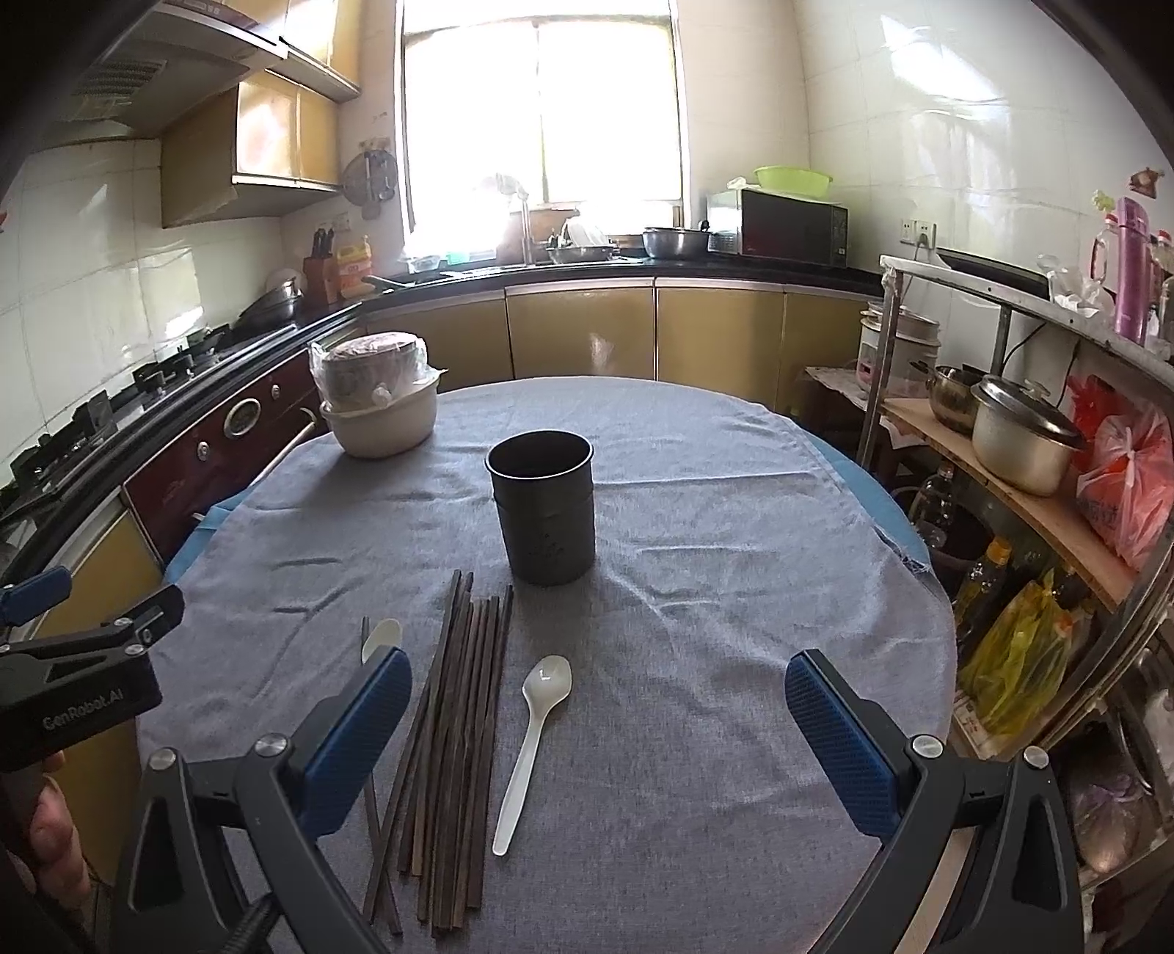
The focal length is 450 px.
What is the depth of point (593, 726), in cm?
25.9
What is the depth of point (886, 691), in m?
0.252
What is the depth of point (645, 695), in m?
0.276
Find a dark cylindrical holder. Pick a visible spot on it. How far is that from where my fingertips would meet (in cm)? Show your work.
Where the fingertips would meet: pixel (598, 641), depth: about 12.9 cm
Dark cylindrical holder: pixel (544, 538), depth: about 33.7 cm
Forward = object depth - fingertip depth = 33.7 - 12.9 = 20.8 cm
Right of the fingertips: about -3.9 cm
Down from the fingertips: about -2.1 cm
Distance = sqrt(forward^2 + right^2 + down^2) = sqrt(20.8^2 + (-3.9)^2 + (-2.1)^2) = 21.3 cm
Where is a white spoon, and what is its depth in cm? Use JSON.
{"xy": [548, 684], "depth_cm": 28.3}
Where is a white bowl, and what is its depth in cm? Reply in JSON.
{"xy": [381, 432], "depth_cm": 54.5}
